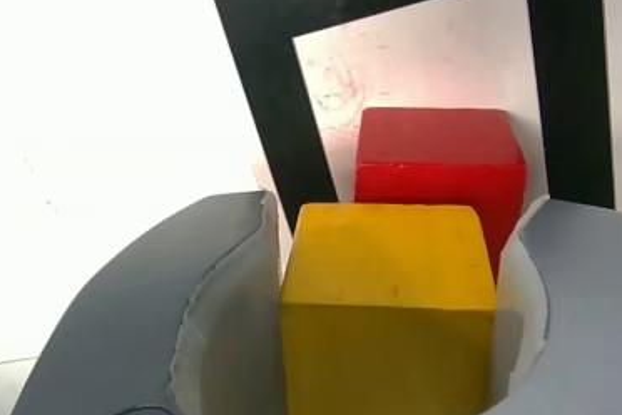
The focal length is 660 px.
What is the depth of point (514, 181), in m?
0.149
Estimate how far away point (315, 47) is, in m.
0.181
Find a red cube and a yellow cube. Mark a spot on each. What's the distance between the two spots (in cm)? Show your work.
Red cube: pixel (443, 166), depth ≈ 15.0 cm
Yellow cube: pixel (388, 325), depth ≈ 11.9 cm
Gap across the image ≈ 3.8 cm
Depth gap = 15.0 - 11.9 = 3.1 cm
Straight-line distance = sqrt(gap across the image^2 + depth gap^2) = sqrt(3.8^2 + 3.1^2) = 4.9 cm
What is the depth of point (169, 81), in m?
0.192
